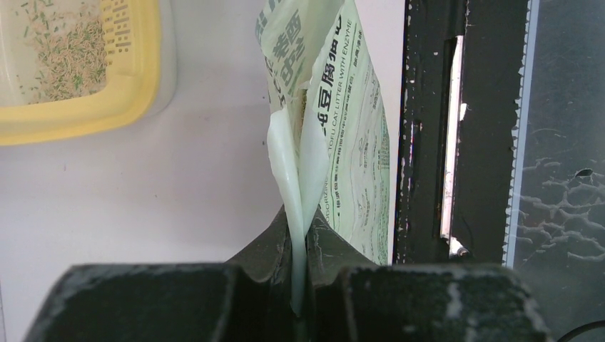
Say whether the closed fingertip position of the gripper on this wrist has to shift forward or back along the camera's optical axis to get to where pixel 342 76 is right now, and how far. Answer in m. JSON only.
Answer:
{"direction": "forward", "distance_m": 0.020}

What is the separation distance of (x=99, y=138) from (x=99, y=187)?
0.256 ft

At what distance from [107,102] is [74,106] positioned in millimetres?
35

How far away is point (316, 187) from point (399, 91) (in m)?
0.289

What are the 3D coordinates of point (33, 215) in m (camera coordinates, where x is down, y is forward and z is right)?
(0.076, 0.532, -0.474)

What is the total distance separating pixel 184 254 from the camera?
1.523 ft

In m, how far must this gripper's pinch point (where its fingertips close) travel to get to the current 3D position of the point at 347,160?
0.057

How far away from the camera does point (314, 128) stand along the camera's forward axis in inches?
4.74

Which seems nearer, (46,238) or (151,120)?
(151,120)

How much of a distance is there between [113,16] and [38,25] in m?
0.241

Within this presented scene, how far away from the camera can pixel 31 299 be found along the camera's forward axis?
55.7 cm

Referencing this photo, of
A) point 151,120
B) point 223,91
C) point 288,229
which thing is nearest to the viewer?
point 288,229

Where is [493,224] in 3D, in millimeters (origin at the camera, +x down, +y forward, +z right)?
(61, 351, 218)

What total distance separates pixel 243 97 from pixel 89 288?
400mm

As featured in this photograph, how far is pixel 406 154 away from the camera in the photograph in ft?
1.210

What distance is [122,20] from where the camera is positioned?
13.37 inches

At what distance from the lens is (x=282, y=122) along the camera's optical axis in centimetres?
11.1

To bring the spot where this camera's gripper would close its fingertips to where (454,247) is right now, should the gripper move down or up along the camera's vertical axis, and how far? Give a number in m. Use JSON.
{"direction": "down", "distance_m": 0.072}

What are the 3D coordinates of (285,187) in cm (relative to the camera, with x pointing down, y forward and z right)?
(0.5, 10.6, -0.7)

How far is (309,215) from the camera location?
11.5cm

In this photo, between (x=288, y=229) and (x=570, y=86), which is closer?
(x=288, y=229)

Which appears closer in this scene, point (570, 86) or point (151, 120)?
point (570, 86)

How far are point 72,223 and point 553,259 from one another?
693mm

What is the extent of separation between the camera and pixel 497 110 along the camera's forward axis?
1.104 ft

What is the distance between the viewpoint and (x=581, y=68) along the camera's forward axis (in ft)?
1.027

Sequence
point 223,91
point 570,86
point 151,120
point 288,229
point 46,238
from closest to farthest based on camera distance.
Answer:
point 288,229, point 570,86, point 223,91, point 151,120, point 46,238

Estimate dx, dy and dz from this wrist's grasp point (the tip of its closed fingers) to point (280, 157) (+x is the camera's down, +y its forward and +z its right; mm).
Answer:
(-23, -43, -7)
